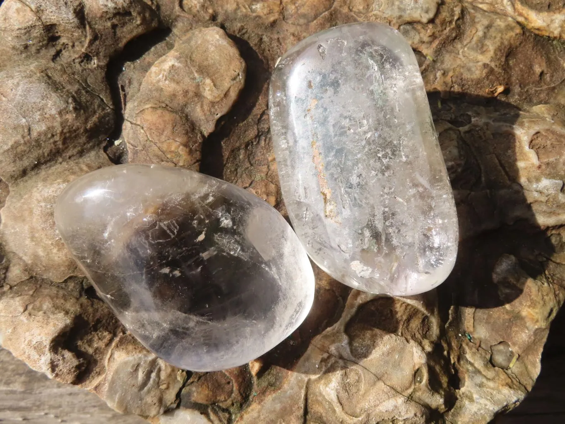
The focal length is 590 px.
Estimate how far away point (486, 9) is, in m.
0.086
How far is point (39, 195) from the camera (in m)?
0.078
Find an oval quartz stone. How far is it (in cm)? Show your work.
Location: (362, 160)
Edges: (326, 32), (400, 294)
Span in pixels = √((400 − 326)² + (294 − 32)²) = 272 px
Real span ≈ 3.5 cm
Depth = focal length × real span / span in pixels = 590 × 3.5 / 272 = 7.6 cm
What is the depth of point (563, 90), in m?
0.087
